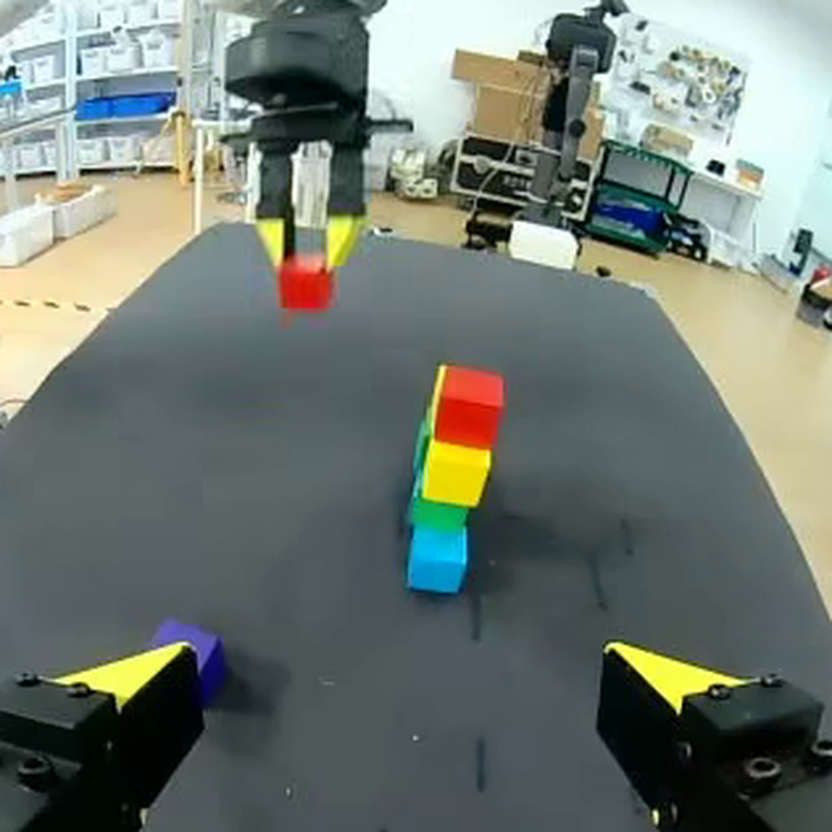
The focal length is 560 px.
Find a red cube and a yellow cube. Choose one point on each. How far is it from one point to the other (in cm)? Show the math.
Red cube: pixel (469, 404), depth ≈ 27.3 cm
Yellow cube: pixel (459, 469), depth ≈ 28.8 cm
Difference across the image ≈ 3.3 cm
Depth difference = 28.8 - 27.3 = 1.5 cm
Distance = √(difference across the image² + depth difference²) = √(3.3² + 1.5²) = 3.6 cm
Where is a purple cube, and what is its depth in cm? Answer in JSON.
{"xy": [211, 667], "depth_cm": 24.0}
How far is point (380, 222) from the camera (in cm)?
320.8
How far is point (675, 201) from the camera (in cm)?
381.3
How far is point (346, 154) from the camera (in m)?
0.320
